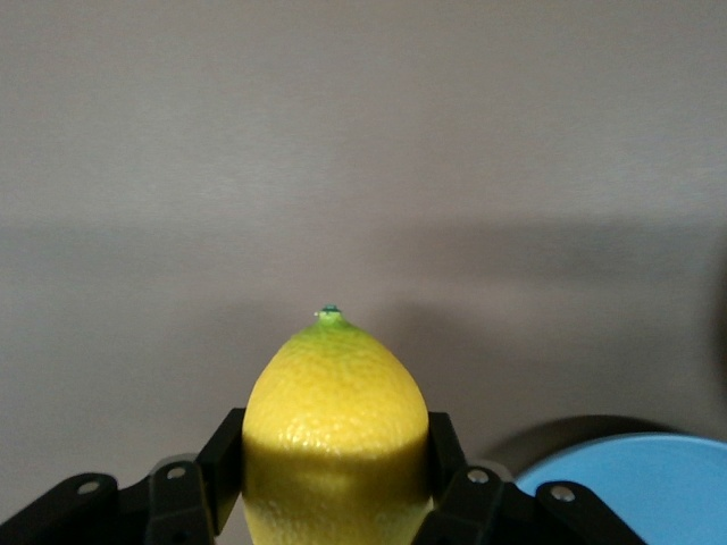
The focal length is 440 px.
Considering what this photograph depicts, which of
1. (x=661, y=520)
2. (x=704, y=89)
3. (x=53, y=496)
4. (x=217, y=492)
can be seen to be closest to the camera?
(x=53, y=496)

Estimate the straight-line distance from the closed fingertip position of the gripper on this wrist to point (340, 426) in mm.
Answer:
48

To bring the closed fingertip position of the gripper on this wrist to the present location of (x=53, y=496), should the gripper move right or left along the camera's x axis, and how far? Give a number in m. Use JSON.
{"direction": "left", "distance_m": 0.062}

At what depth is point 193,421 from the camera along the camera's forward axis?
253mm

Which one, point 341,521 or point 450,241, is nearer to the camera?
point 341,521

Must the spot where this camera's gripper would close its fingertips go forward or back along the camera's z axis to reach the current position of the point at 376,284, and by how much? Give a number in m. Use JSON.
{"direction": "forward", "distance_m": 0.070}

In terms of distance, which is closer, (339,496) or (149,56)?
(339,496)

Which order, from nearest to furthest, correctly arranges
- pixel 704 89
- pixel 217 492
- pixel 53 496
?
pixel 53 496
pixel 217 492
pixel 704 89

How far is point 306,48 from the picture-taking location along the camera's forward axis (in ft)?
0.722

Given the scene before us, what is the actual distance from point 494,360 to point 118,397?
0.216m

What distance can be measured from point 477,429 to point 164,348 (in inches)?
7.14

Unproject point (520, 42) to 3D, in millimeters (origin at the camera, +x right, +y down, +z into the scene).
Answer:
(75, -114, 212)

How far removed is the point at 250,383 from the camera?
0.247 metres

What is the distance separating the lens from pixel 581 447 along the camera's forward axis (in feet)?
0.720

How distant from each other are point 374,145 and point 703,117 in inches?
6.29

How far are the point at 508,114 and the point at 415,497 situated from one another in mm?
180

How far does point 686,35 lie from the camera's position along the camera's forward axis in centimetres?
20.7

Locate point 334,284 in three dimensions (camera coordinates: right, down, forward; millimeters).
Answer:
(-17, 4, 236)

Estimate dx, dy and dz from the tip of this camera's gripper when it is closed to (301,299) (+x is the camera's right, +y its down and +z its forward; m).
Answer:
(-0.025, -0.050, 0.074)

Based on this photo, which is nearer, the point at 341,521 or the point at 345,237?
the point at 341,521

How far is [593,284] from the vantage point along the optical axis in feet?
0.741

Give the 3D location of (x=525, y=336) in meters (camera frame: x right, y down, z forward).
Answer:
(0.084, 0.031, 0.232)

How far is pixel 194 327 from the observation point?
245 millimetres

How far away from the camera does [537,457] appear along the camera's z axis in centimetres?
24.1

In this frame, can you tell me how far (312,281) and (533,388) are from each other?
0.432 feet

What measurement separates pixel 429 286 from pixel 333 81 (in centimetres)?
11.6

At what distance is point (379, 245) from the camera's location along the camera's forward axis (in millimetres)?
231
